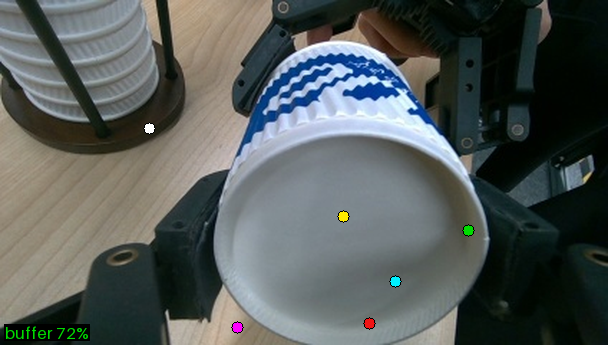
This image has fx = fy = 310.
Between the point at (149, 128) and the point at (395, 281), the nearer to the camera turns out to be the point at (395, 281).
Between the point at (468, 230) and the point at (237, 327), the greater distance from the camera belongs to the point at (237, 327).
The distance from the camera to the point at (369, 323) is 7.8 cm.
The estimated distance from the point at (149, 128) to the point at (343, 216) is 17.8 cm.
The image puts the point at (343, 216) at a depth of 6.9 cm.
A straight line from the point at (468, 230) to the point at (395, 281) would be 2.0 cm long.
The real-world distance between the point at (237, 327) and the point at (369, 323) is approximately 11.3 cm.
